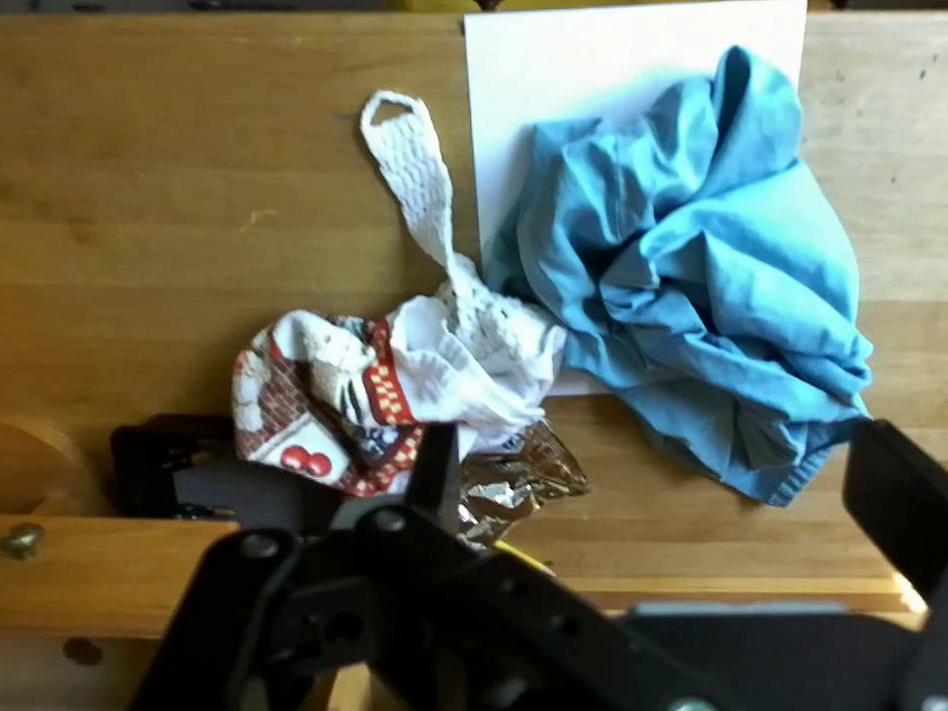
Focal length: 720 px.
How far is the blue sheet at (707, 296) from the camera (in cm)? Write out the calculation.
Real span ≈ 19.8 cm
Opposite edges: (566, 352), (848, 241)
Span in the image = √((848 − 566)² + (352 − 241)²) = 303 px
Depth = focal length × real span / span in the image = 720 × 19.8 / 303 = 47.0 cm
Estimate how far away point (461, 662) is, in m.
0.10
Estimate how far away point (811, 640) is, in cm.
9.1
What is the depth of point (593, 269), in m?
0.48
